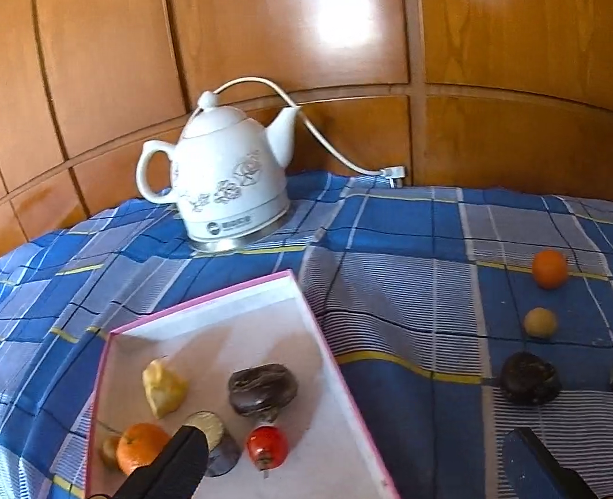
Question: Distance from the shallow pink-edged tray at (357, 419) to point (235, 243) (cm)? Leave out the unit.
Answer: 31

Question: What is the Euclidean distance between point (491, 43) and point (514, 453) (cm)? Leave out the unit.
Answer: 54

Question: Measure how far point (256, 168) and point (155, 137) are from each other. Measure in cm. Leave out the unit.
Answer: 35

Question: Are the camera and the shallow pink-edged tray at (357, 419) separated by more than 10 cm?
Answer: yes

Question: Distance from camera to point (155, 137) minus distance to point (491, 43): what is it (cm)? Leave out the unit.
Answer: 23

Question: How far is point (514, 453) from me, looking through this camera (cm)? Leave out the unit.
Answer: 8

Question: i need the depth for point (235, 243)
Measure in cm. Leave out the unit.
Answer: 45

